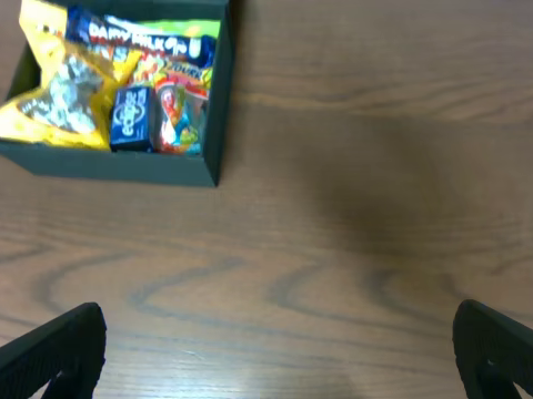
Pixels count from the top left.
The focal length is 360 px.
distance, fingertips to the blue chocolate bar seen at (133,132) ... 297 millimetres
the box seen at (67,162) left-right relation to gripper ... Left
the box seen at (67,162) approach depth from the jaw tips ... 258 millimetres
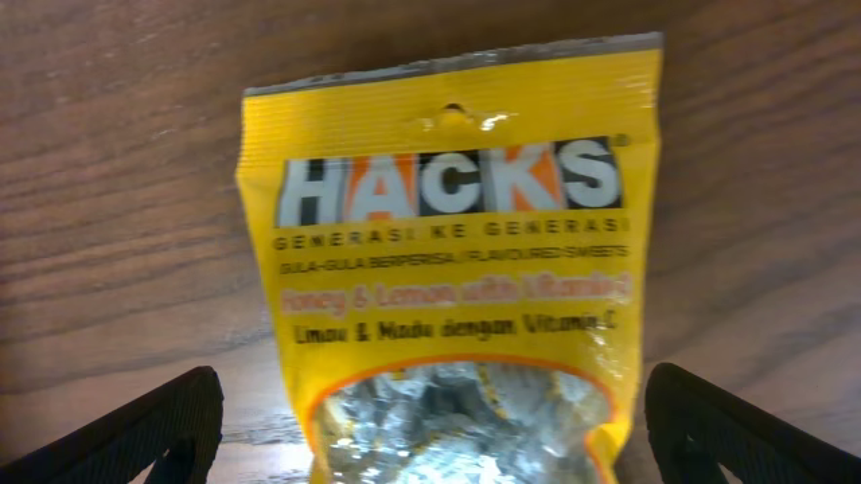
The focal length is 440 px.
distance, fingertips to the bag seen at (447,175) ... 54 millimetres
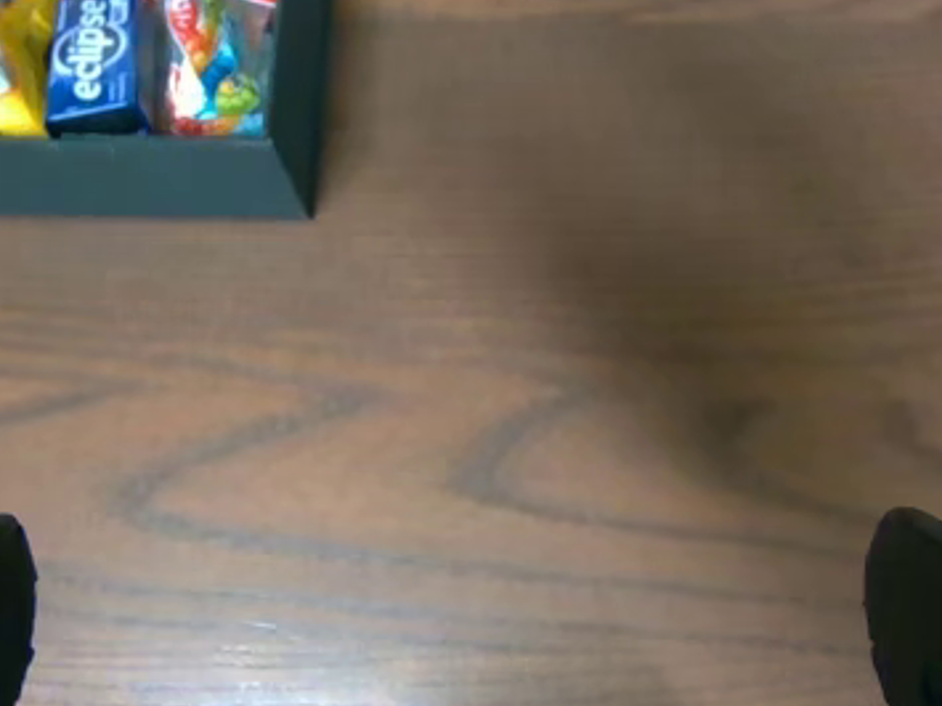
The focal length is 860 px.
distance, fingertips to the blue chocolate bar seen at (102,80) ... 299 millimetres
